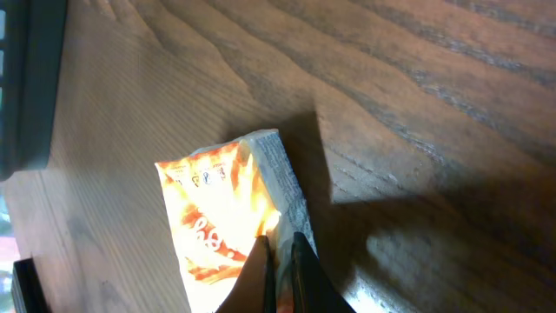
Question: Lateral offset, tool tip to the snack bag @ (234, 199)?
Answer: 0.6 in left.

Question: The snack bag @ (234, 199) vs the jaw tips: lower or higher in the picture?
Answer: Higher.

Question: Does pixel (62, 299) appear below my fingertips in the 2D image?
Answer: Yes.

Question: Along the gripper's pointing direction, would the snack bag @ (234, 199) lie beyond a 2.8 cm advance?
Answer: No.

